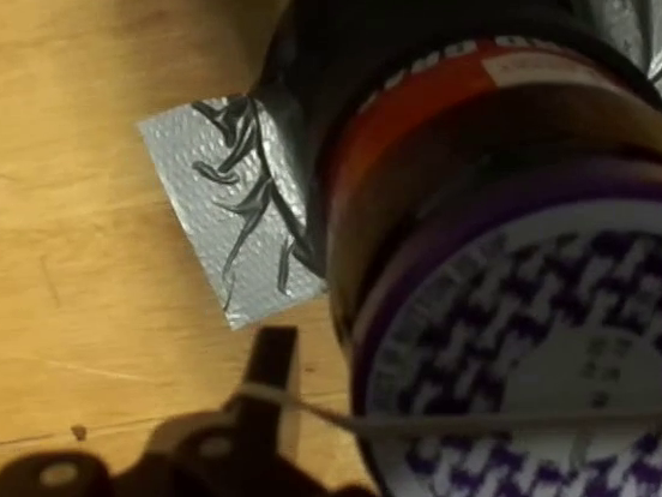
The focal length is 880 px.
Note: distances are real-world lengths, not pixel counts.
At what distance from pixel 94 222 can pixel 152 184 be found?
0.021m

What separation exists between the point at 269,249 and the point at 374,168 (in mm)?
112

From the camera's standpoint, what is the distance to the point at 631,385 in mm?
127

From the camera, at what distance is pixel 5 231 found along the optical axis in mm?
254

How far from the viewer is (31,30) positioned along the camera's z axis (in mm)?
229

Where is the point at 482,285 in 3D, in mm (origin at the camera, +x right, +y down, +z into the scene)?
(20, 5, 118)

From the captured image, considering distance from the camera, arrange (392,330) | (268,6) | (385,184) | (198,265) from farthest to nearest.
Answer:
(198,265) → (268,6) → (385,184) → (392,330)

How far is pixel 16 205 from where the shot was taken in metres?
0.251

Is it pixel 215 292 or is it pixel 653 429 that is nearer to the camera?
pixel 653 429

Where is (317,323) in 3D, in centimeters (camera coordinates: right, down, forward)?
(-0.4, 2.3, 27.0)

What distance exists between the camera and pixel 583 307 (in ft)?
0.395

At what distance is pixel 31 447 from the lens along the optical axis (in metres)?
0.287

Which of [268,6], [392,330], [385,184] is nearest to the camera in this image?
[392,330]

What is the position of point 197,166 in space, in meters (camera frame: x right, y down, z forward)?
(-0.037, -0.023, 0.245)

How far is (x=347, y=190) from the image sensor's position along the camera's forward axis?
6.08 inches

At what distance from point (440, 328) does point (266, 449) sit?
1.12 inches

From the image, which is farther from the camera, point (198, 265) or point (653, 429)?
point (198, 265)

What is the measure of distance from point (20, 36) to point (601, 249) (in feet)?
0.560

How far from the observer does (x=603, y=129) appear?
0.130m

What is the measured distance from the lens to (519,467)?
0.129m

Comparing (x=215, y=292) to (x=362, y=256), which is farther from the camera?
(x=215, y=292)

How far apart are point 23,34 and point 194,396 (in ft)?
0.393
